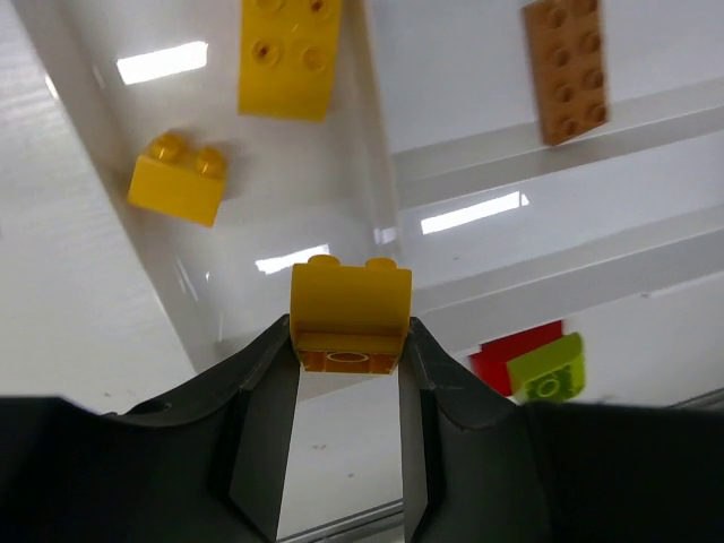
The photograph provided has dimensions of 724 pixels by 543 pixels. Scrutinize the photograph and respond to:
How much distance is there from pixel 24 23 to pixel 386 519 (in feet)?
1.211

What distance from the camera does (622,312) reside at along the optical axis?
0.302 metres

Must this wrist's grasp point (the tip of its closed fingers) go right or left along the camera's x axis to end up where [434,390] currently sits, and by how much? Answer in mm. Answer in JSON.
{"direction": "right", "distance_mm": 20}

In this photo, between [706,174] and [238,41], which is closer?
[238,41]

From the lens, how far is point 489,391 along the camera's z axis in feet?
0.274

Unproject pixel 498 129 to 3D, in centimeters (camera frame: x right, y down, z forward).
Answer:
(6.6, -7.1, 21.5)

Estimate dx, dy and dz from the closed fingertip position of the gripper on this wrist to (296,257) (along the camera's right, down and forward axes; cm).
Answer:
(-2.7, -2.6, 7.5)

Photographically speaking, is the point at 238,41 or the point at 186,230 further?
the point at 186,230

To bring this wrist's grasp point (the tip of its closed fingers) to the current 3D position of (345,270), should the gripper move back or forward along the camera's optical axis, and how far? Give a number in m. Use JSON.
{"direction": "back", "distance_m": 0.032}

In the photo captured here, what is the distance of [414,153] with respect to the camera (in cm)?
21.0

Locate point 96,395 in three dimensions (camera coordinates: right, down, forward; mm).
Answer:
(-142, 64, 236)

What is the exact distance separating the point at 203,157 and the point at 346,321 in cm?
9.7

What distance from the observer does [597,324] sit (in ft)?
0.988

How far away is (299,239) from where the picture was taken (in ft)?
0.721

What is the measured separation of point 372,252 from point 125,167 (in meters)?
0.119

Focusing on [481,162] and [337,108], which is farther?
[481,162]

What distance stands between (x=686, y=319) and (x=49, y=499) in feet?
1.272

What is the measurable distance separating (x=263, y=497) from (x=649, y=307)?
0.306 meters

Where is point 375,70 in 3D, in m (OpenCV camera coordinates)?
(0.005, -0.078, 0.168)

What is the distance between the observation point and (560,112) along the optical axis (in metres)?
0.208

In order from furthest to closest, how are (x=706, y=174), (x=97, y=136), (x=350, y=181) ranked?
(x=706, y=174) > (x=350, y=181) > (x=97, y=136)

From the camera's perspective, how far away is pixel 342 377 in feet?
0.748

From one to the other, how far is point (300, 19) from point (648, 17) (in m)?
0.171

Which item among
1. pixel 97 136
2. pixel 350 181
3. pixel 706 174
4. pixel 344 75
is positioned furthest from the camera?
pixel 706 174

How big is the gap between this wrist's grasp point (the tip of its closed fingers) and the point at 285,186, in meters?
0.086

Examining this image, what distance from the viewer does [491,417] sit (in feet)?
0.224

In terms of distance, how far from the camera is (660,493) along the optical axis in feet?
0.097
